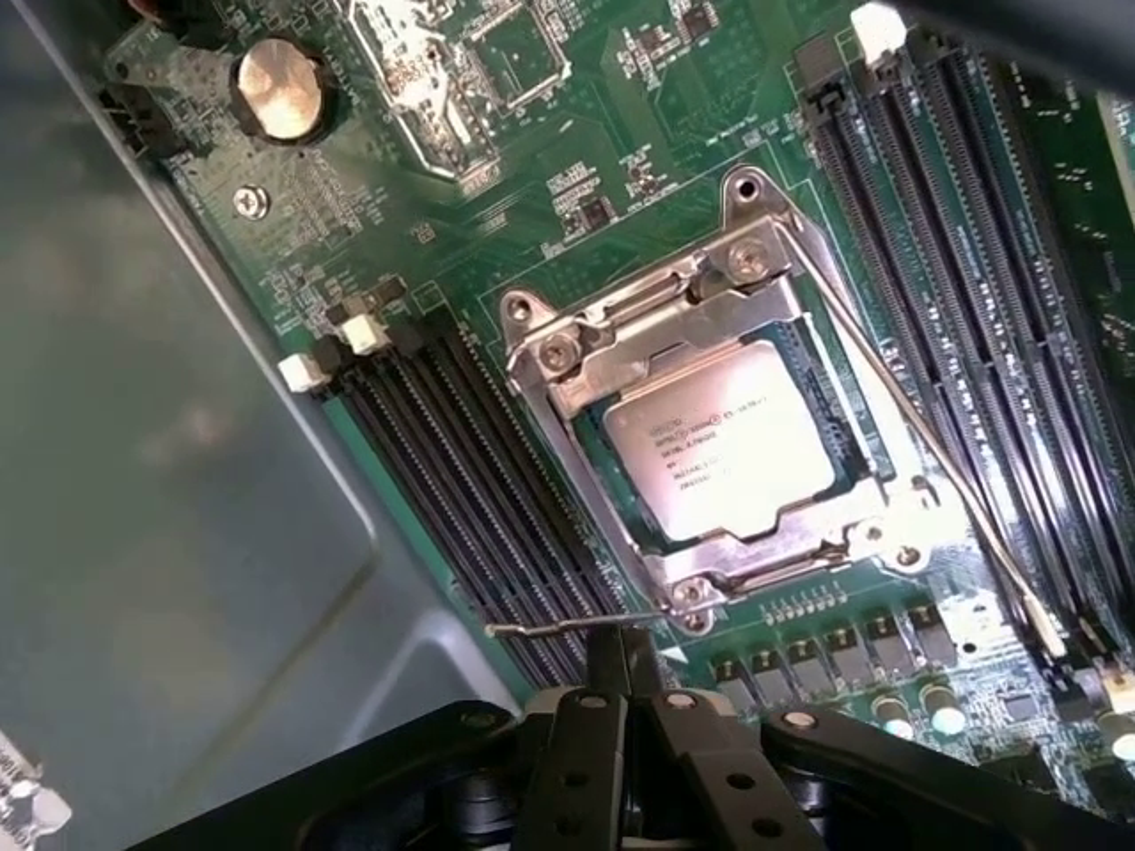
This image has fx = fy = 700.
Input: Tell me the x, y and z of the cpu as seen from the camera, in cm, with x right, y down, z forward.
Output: (3.6, 0.1, 15.8)
